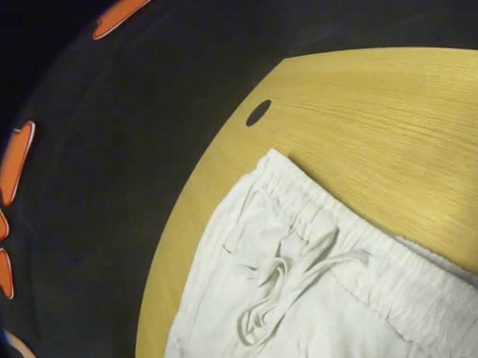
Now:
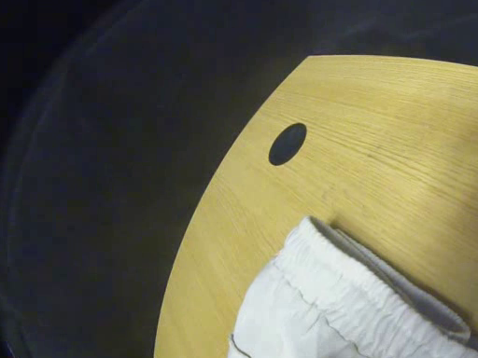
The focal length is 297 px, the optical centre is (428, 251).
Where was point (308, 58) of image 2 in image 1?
[284, 60]
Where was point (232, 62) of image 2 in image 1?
[227, 62]
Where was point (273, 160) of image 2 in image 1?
[251, 127]
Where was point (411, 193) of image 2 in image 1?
[323, 126]
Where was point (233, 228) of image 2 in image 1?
[219, 176]
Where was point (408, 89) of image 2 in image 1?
[337, 70]
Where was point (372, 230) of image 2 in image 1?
[298, 151]
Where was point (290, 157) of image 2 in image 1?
[262, 122]
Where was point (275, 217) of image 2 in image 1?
[247, 160]
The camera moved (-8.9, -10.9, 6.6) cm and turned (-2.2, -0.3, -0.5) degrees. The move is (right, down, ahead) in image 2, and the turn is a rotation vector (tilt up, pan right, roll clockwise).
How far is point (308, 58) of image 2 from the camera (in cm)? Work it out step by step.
Same point in image 1: (284, 60)
Lens distortion: too large to triangulate
Estimated depth ≈ 28.8 cm
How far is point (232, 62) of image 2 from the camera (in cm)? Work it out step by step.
Same point in image 1: (227, 62)
Lens distortion: too large to triangulate
Estimated depth ≈ 21.0 cm
